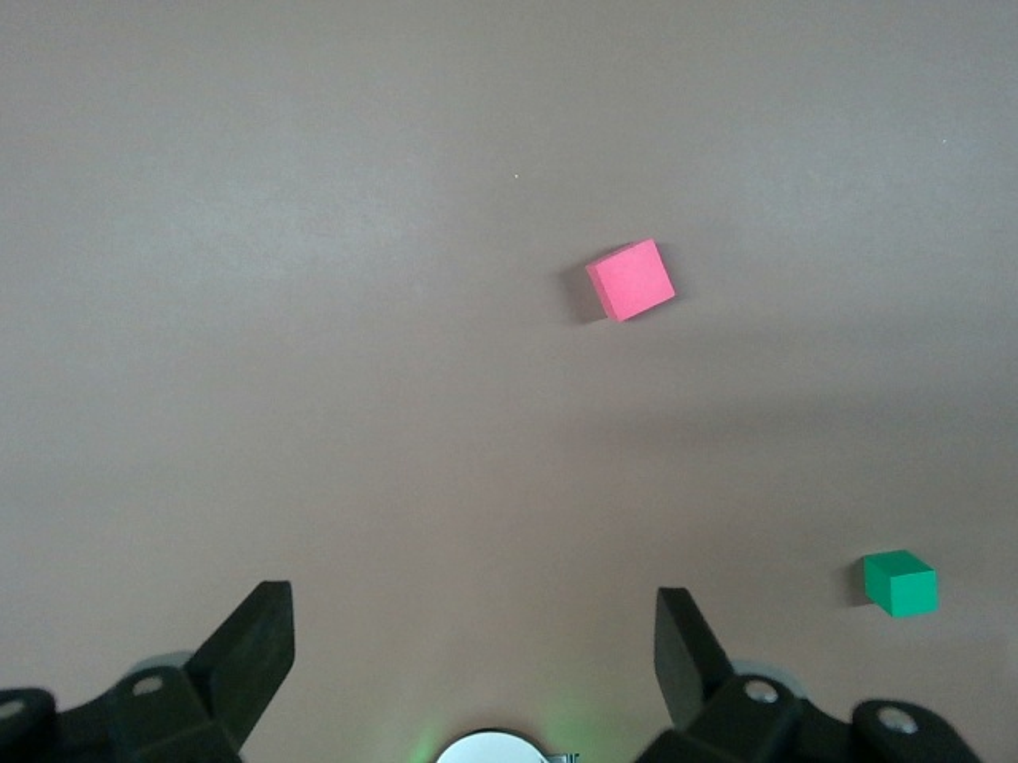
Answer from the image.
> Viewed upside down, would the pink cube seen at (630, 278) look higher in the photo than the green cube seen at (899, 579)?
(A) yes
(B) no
(B)
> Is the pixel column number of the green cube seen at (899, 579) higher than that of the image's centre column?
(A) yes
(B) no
(A)
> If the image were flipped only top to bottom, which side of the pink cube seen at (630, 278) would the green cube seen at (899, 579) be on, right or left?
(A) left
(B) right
(B)
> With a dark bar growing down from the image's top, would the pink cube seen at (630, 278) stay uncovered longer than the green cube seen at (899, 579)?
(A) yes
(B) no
(B)
